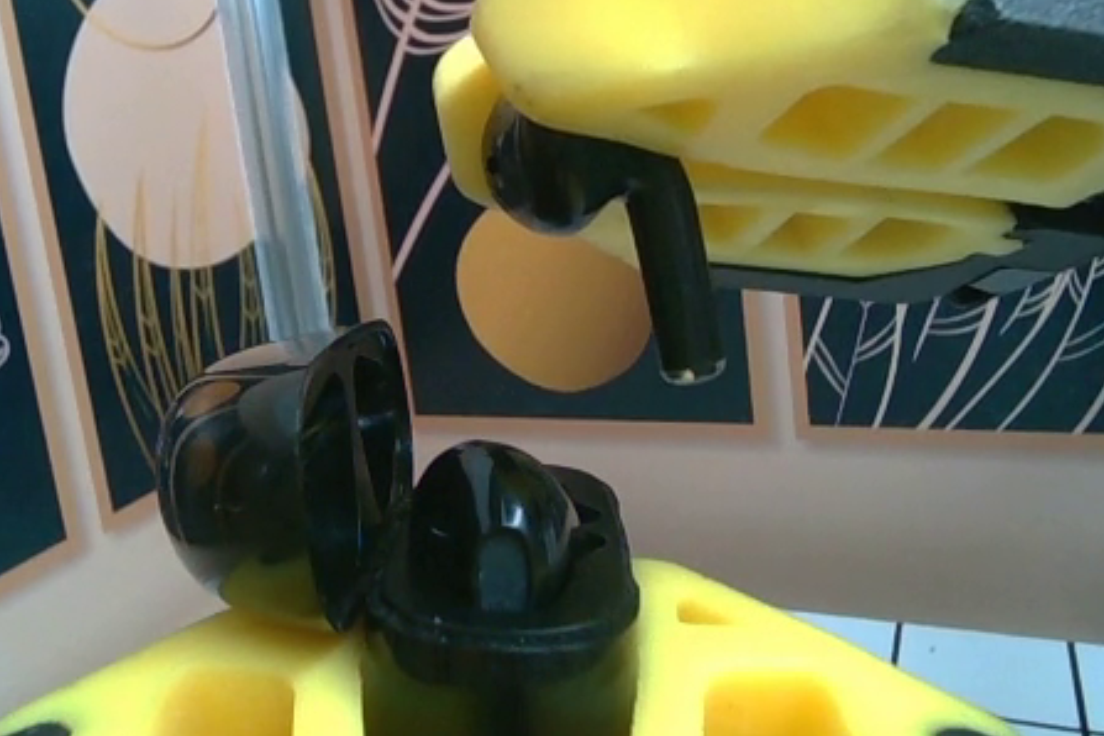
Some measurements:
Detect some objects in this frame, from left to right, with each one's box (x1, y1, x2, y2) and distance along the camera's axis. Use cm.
black plastic cap: [158, 324, 412, 630]; 8.0 cm
black plastic cap: [368, 442, 640, 689]; 7.5 cm

